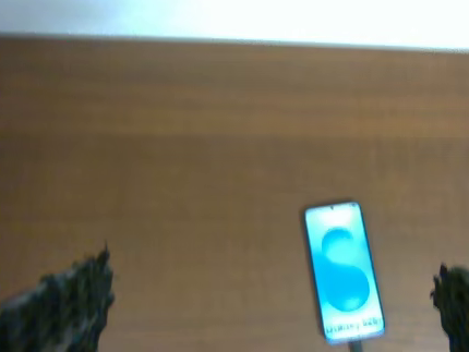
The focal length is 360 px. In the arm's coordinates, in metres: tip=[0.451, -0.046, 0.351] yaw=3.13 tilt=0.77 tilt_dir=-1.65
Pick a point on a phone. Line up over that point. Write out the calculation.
Phone: pixel (337, 237)
Where the gripper would land: (260, 271)
Error right in the picture ≈ 0.096 m
Error up in the picture ≈ 0.043 m
Picture right, in the arm's axes = (cos(yaw), sin(yaw)) = (cos(3.13), sin(3.13)) = (-1.000, 0.012)
Picture up, in the arm's axes = (-sin(yaw), cos(yaw)) = (-0.012, -1.000)
Move = error right × picture right + error up × picture up = 0.096 × (-1.000, 0.012) + 0.043 × (-0.012, -1.000) = (-0.097, -0.042) m
Target = tip + move = (0.451, -0.046) + (-0.097, -0.042) = (0.354, -0.088) m
Distance to move = √((-0.097)² + (-0.042)²) = 0.106 m
Lined up already (within 0.02 m)? 0.106 ≥ 0.02, so no
